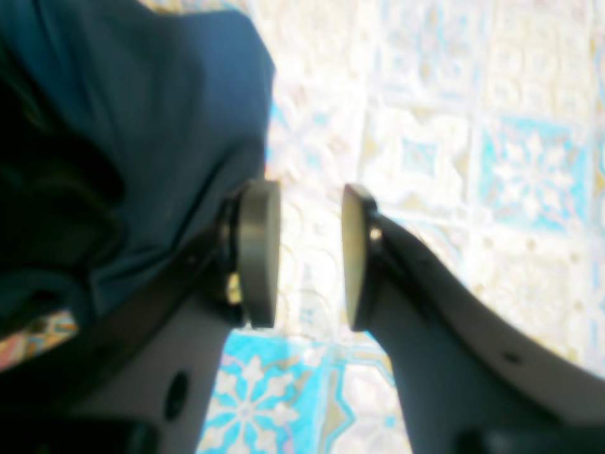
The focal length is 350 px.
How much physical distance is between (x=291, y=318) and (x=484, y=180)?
0.545ft

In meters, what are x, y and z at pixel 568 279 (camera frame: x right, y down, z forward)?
(0.187, 0.037, 0.240)

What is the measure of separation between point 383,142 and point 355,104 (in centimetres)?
3.3

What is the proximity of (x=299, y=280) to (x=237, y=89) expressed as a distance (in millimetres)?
132

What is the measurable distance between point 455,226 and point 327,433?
15.7cm

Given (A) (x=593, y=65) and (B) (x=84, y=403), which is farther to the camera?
(A) (x=593, y=65)

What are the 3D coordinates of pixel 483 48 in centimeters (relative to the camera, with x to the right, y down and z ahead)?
(13.7, -13.6, 26.0)

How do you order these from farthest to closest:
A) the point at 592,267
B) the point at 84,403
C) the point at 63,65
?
the point at 592,267 > the point at 63,65 > the point at 84,403

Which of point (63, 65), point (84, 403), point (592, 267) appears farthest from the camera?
point (592, 267)

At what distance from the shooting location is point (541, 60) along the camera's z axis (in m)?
0.264

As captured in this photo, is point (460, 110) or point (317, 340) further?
point (460, 110)

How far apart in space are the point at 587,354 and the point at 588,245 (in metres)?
0.076

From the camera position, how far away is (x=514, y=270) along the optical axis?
237 mm

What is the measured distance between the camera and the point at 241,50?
0.761 feet

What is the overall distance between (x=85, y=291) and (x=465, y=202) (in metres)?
0.244

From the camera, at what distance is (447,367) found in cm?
6.3

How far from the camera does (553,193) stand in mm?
248

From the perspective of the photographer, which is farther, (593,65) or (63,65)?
(593,65)

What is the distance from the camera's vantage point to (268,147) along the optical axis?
0.230m

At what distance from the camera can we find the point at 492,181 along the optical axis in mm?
244

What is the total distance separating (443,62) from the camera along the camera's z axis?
254 millimetres

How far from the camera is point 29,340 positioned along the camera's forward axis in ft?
0.605

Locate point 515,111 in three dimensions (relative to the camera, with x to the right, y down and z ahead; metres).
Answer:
(0.158, -0.086, 0.255)
